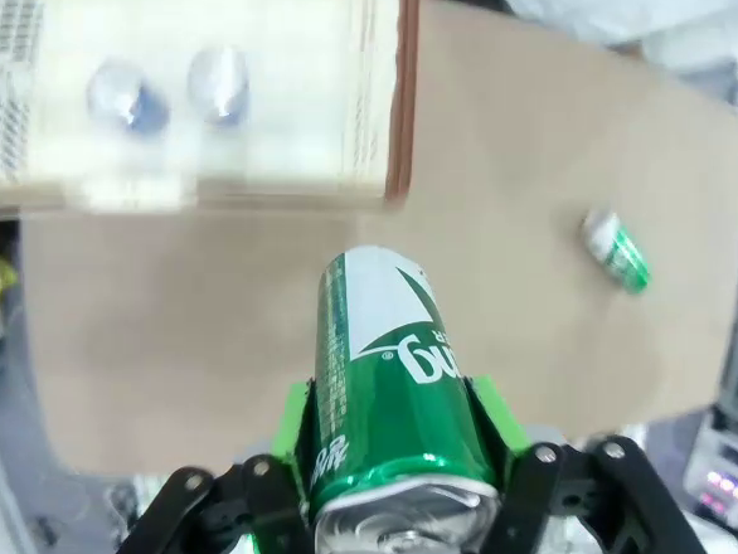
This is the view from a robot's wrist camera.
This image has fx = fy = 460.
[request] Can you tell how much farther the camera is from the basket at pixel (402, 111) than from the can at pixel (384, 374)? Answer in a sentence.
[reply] Behind the can at pixel (384, 374), at a greater camera distance, sits the basket at pixel (402, 111), by 0.177 m.
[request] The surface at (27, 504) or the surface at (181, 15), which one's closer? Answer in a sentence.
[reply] For the surface at (181, 15) versus the surface at (27, 504), closer to the camera is the surface at (181, 15).
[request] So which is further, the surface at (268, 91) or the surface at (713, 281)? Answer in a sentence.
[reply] Given the surface at (268, 91) and the surface at (713, 281), the farther one from the lens is the surface at (713, 281).
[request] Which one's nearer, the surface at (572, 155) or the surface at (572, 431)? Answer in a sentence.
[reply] Looking at the surface at (572, 155) and the surface at (572, 431), the camera sits closer to the surface at (572, 155).
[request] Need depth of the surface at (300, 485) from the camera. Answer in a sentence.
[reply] The photo places the surface at (300, 485) at a depth of 0.105 m.
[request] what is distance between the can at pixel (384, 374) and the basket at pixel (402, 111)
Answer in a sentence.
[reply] Measured in 3D, the distance from the can at pixel (384, 374) to the basket at pixel (402, 111) is 0.228 m.
